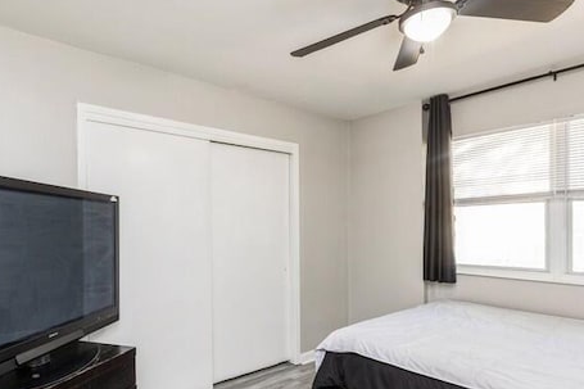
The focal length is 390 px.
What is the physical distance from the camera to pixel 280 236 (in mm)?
3678

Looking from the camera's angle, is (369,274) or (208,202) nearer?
(208,202)

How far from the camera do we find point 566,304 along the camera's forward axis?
2.96 m

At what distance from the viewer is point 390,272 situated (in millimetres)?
3887

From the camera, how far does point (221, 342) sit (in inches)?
125

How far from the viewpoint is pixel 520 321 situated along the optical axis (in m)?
2.73

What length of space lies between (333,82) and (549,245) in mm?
2052

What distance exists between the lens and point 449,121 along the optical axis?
355 cm

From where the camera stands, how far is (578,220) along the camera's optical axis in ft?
9.86

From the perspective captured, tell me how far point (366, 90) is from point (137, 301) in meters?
2.48

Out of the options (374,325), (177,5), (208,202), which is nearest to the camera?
(177,5)

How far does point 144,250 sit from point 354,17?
199 cm

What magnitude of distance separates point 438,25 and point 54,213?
196 centimetres

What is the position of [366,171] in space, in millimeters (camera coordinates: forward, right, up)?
(4168, 761, 234)

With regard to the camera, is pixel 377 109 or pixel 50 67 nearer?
pixel 50 67

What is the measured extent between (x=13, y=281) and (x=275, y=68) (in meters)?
2.12

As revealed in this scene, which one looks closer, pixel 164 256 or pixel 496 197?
pixel 164 256

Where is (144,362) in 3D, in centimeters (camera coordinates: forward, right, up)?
(259, -104, -119)

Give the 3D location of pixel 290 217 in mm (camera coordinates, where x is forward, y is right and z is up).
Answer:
(3730, -25, -227)

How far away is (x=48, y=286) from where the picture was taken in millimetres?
1733

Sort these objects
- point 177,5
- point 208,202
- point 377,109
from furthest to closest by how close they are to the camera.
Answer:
point 377,109 > point 208,202 > point 177,5

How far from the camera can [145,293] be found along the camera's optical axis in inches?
103

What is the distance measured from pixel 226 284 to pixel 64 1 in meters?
2.26
